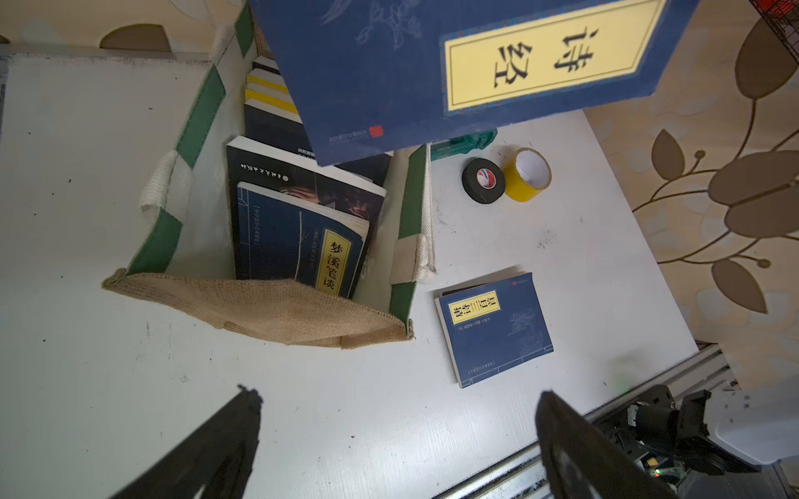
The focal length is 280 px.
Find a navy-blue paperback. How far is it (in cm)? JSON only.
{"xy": [388, 78], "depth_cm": 13.9}
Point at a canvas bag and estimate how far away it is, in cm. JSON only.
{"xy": [260, 307], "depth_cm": 19.9}
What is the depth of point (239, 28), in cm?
24.1
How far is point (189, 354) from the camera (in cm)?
34.9
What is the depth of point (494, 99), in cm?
14.6
